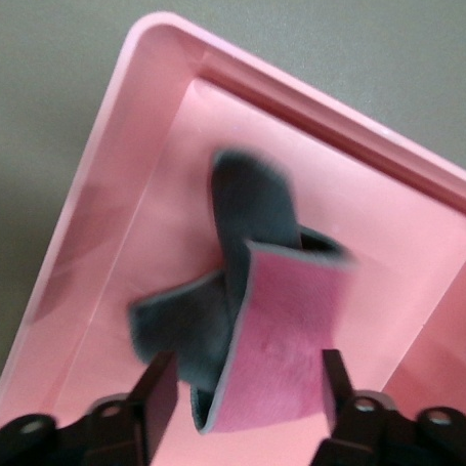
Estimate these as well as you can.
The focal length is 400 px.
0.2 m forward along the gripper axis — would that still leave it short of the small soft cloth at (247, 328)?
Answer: No
